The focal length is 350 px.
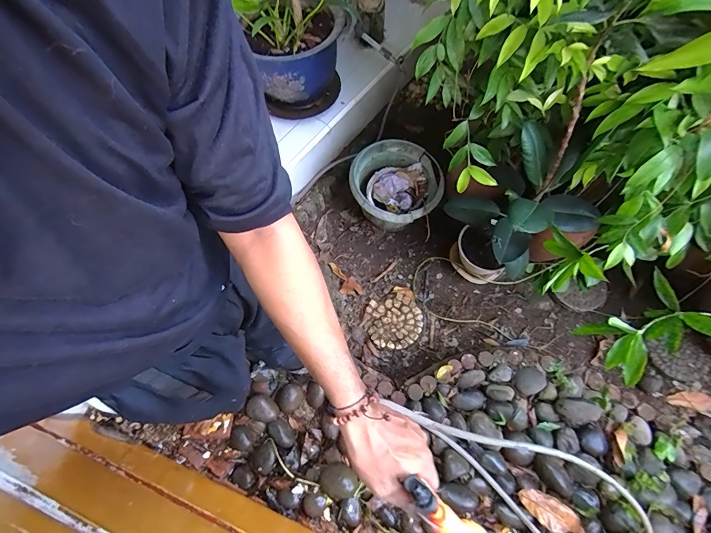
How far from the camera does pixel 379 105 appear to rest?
1763mm

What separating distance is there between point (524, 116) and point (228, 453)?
1373mm

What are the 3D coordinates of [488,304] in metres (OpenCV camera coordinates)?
(0.567, 0.162, 1.495)

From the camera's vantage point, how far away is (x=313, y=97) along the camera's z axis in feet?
4.824

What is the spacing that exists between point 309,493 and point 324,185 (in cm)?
122.9

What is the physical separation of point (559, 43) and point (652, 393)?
134.4 cm

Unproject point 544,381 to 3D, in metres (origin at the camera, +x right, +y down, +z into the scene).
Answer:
(0.661, 0.403, 1.223)

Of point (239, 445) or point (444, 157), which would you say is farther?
point (444, 157)

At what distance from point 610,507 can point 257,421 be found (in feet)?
3.748

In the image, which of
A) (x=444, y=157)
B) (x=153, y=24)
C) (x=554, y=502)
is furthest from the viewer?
(x=444, y=157)

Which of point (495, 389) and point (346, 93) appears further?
point (346, 93)

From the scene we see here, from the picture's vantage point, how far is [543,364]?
1262 millimetres

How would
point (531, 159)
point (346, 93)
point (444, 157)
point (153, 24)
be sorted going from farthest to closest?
point (444, 157) → point (346, 93) → point (531, 159) → point (153, 24)

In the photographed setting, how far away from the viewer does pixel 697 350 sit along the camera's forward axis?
1329 millimetres

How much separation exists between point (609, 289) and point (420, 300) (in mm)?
767

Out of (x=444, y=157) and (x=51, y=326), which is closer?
(x=51, y=326)

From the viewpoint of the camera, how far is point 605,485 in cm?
109.2

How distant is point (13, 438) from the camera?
0.823 meters

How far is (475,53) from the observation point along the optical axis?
894mm

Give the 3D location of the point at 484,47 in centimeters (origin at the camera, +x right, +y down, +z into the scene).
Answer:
(32.0, -54.4, 86.7)

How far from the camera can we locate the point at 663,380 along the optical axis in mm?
1340

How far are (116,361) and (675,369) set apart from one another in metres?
1.800

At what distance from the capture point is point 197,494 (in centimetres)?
111.2
